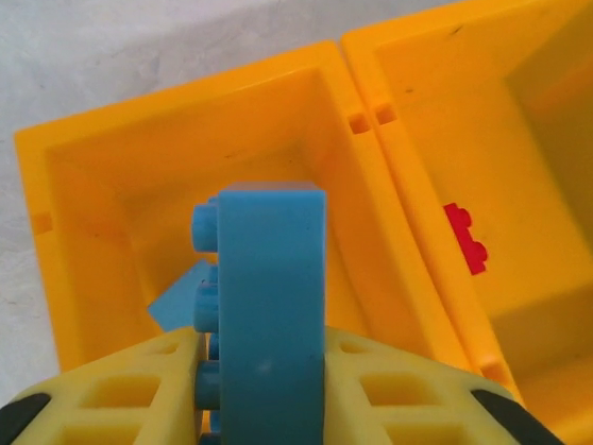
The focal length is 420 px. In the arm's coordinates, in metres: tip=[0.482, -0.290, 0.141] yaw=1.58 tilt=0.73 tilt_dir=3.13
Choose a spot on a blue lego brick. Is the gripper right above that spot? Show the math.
Blue lego brick: pixel (172, 309)
Where the gripper would land: (258, 349)
Offset right in the image ≈ -0.034 m
Offset up in the image ≈ 0.009 m
Image right, in the arm's axes = (cos(yaw), sin(yaw)) = (cos(1.58), sin(1.58)) = (-0.009, 1.000)
Image up, in the arm's axes = (-sin(yaw), cos(yaw)) = (-1.000, -0.009)
Move = offset right × image right + offset up × image up = -0.034 × (-0.009, 1.000) + 0.009 × (-1.000, -0.009) = (-0.009, -0.034) m
Goal = tip + move = (0.482, -0.290) + (-0.009, -0.034) = (0.473, -0.324) m
Length of the move = √((-0.009)² + (-0.034)²) = 0.035 m
Lined up (within 0.02 m)? 0.035 ≥ 0.02, so no
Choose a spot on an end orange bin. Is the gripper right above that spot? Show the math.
End orange bin: pixel (479, 88)
Where the gripper would land: (258, 349)
Offset right in the image ≈ 0.121 m
Offset up in the image ≈ 0.121 m
Image right, in the arm's axes = (cos(yaw), sin(yaw)) = (cos(1.58), sin(1.58)) = (-0.009, 1.000)
Image up, in the arm's axes = (-sin(yaw), cos(yaw)) = (-1.000, -0.009)
Move = offset right × image right + offset up × image up = 0.121 × (-0.009, 1.000) + 0.121 × (-1.000, -0.009) = (-0.122, 0.120) m
Goal = tip + move = (0.482, -0.290) + (-0.122, 0.120) = (0.360, -0.170) m
Length of the move = √((-0.122)² + 0.120²) = 0.171 m
Lined up (within 0.02 m)? 0.171 ≥ 0.02, so no
